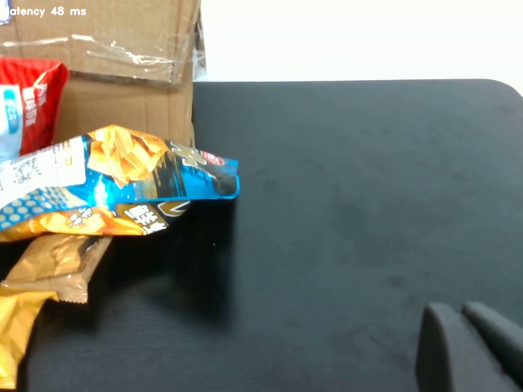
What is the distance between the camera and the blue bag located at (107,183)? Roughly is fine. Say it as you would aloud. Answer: Three hundred sixty-two millimetres
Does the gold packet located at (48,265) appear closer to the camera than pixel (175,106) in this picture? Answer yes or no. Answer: Yes
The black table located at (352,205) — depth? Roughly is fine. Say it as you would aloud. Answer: Four hundred forty-five millimetres
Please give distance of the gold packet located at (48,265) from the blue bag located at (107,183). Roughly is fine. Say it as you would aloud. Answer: Seventy millimetres
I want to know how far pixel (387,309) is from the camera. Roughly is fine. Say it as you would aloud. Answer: Three hundred sixty-four millimetres
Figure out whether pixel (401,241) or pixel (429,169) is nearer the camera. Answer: Pixel (401,241)
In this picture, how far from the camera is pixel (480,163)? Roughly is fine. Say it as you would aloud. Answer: Five hundred nine millimetres
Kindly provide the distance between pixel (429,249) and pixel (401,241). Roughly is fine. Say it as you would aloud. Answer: Twenty-three millimetres
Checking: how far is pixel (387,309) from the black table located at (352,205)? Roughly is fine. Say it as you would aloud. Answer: One hundred thirteen millimetres
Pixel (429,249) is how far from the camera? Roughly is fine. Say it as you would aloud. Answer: Four hundred twelve millimetres
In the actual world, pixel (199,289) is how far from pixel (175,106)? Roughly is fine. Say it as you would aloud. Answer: One hundred fifty-seven millimetres
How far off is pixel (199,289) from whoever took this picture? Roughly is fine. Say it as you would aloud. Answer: Three hundred sixty-six millimetres
